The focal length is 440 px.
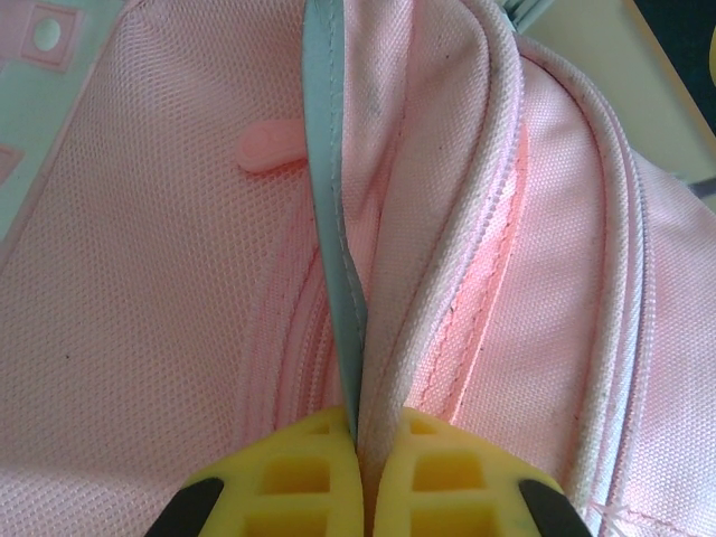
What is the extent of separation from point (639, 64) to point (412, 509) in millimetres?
710

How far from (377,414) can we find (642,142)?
68.5 cm

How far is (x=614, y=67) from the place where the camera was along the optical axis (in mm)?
605

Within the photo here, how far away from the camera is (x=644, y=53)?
57.3 cm

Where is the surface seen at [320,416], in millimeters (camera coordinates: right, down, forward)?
(-7, 28, 85)

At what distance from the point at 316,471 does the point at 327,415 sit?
15mm

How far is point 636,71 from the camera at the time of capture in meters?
0.586

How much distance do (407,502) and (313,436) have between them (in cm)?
2.4

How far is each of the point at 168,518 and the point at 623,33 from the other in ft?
2.432

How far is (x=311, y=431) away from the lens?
79 millimetres

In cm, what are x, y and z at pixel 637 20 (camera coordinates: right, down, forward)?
(36.7, -32.7, 57.2)

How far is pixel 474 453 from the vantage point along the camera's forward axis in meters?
0.071

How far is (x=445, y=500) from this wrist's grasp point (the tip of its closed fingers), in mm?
36

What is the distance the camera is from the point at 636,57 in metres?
0.582

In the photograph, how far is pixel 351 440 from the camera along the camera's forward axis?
0.076m

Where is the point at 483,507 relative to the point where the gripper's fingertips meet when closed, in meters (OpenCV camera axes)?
(0.016, -0.003, -0.035)

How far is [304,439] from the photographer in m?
0.076

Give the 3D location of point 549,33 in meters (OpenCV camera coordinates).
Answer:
(0.293, -0.360, 0.663)

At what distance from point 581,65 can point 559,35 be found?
2.27 inches

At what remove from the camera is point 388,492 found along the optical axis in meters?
0.061
